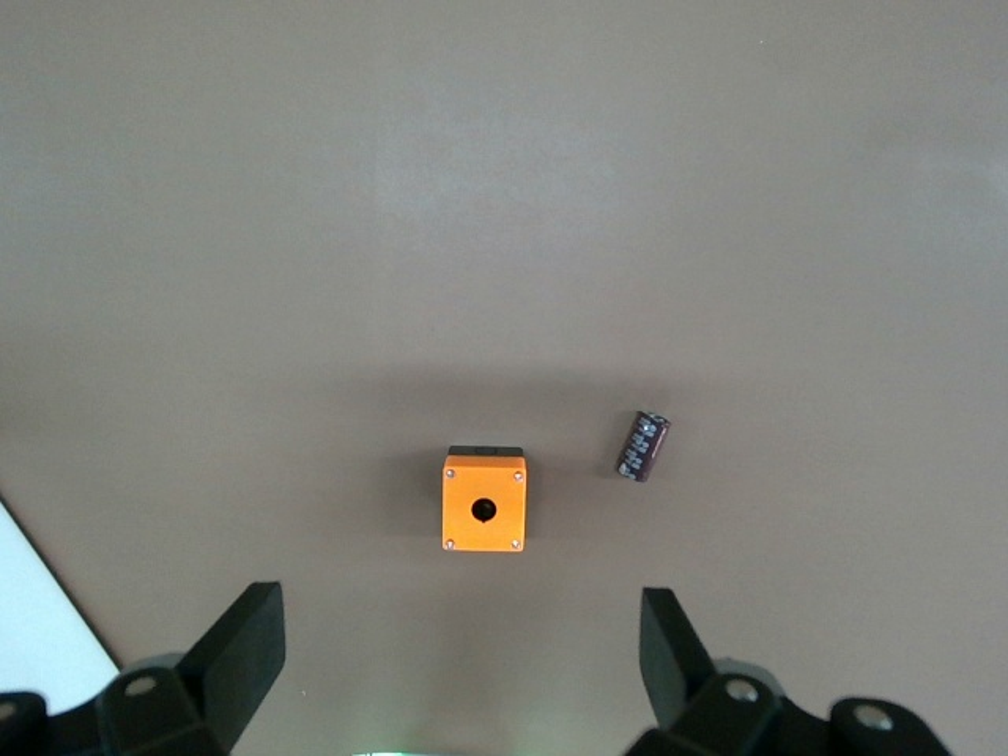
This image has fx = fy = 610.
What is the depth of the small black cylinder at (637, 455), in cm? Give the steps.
Physical size ≈ 6.5 cm
Opposite edges: (628, 478), (655, 415)
Apparent size = √((655 − 628)² + (478 − 415)²) = 69 px
Distance from the camera = focal length × physical size ÷ apparent size = 610 × 6.5 ÷ 69 = 57.5 cm
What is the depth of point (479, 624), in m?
0.62
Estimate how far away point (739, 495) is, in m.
0.60
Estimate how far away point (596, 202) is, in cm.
53.8
